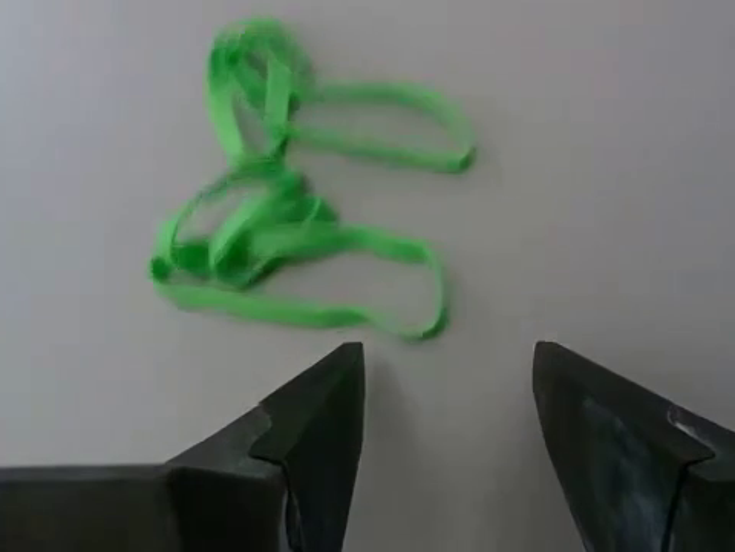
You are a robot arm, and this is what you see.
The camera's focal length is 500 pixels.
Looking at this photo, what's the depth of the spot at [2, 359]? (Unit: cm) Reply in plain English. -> Measured from the camera, the spot at [2, 359] is 13.0 centimeters away.
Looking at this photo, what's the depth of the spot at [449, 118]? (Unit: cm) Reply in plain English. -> Measured from the camera, the spot at [449, 118] is 13.6 centimeters away.
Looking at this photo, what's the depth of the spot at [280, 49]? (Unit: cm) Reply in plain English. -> Measured from the camera, the spot at [280, 49] is 14.5 centimeters away.
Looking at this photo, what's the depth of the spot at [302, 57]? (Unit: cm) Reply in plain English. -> Measured from the camera, the spot at [302, 57] is 14.9 centimeters away.
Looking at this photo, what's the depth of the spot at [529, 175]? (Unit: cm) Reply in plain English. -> Measured from the camera, the spot at [529, 175] is 12.7 centimeters away.
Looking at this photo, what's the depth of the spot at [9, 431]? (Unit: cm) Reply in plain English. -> Measured from the camera, the spot at [9, 431] is 12.3 centimeters away.
